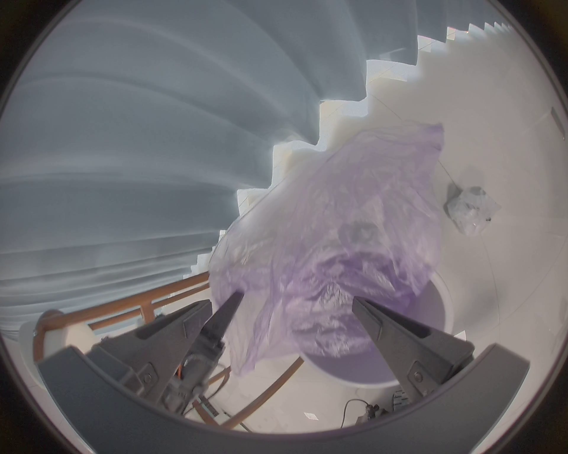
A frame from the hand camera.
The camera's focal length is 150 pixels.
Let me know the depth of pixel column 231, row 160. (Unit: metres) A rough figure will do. 0.33 metres
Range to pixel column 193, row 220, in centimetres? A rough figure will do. 40 centimetres
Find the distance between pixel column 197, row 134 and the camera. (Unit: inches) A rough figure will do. 10 inches
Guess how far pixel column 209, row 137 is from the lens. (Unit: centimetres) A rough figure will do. 27 centimetres
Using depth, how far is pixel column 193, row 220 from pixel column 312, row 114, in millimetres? 411 millimetres
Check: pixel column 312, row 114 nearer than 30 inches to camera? Yes
